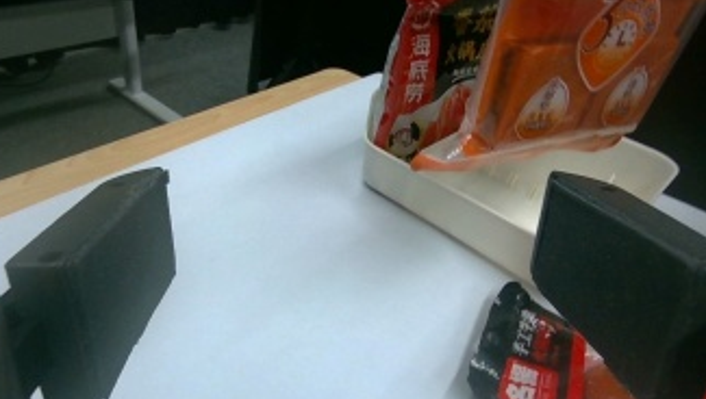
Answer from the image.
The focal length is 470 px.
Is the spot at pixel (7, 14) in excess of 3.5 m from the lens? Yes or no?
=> no
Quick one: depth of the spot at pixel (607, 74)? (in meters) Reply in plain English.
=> The image puts the spot at pixel (607, 74) at a depth of 0.284 m.
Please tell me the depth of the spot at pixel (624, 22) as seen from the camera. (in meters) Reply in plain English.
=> The distance from the camera to the spot at pixel (624, 22) is 0.264 m.
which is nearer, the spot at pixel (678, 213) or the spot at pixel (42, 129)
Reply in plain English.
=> Of the spot at pixel (678, 213) and the spot at pixel (42, 129), nearest the camera position is the spot at pixel (678, 213).
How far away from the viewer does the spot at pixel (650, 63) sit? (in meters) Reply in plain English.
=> Looking through the camera, the spot at pixel (650, 63) is about 0.295 m away.
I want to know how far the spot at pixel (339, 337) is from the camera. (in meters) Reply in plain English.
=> Judging by eye, the spot at pixel (339, 337) is 0.315 m from the camera.
